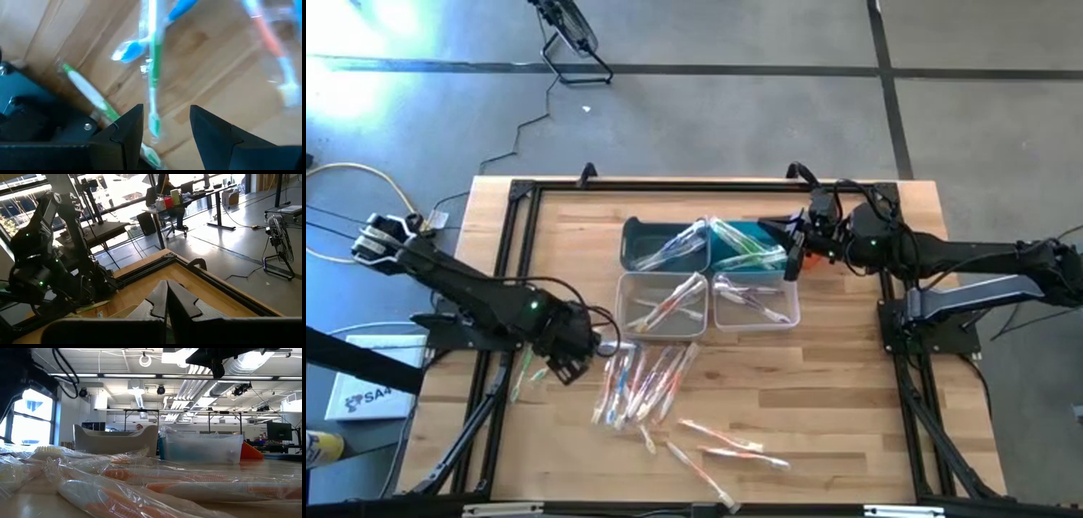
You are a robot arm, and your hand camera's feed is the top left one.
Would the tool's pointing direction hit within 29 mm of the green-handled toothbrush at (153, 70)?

yes

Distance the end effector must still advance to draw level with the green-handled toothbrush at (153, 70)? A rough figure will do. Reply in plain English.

In the gripper's forward direction, the gap from the tips to the green-handled toothbrush at (153, 70) measures 6 cm.

